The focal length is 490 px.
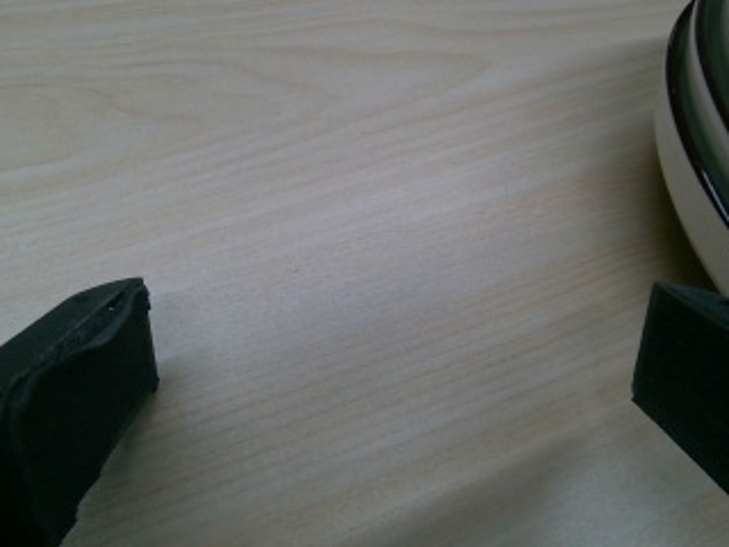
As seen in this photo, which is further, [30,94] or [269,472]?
[30,94]

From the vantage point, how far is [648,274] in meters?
0.135

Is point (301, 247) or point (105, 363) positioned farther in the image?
point (301, 247)

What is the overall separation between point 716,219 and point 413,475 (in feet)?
0.270

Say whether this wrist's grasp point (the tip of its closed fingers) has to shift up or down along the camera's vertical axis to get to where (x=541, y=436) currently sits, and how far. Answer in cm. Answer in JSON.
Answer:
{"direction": "down", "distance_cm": 2.9}

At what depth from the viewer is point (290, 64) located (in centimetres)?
15.1

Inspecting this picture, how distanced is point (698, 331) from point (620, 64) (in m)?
0.139

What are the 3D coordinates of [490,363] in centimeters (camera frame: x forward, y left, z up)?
(11.5, -2.9, -2.1)

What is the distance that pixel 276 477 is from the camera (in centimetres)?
9.7

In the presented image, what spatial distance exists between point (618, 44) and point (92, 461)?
0.208 m

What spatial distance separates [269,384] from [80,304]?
0.043 metres

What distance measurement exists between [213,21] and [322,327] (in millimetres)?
109

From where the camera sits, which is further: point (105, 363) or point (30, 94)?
point (30, 94)

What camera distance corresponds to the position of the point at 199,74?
0.472 ft

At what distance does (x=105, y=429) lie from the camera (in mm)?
72

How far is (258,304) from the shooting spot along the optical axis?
11.3cm

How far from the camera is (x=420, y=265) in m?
0.125

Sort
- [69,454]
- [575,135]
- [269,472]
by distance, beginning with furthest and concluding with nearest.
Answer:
[575,135]
[269,472]
[69,454]

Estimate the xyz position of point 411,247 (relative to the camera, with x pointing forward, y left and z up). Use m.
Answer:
(0.127, -0.012, 0.007)

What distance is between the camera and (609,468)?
108 mm

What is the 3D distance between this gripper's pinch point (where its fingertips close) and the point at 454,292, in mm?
18

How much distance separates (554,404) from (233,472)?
7.1 cm

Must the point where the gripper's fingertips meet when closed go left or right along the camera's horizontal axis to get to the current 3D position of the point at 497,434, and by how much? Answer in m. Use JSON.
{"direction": "right", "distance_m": 0.022}

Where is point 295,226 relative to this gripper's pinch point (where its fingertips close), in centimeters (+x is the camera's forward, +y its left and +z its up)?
(1.1, 2.4, 1.8)

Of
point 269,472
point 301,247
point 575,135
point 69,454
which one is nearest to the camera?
point 69,454

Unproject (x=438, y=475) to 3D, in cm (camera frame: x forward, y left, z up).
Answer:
(10.2, -1.5, -4.1)

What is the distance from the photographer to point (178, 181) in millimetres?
125
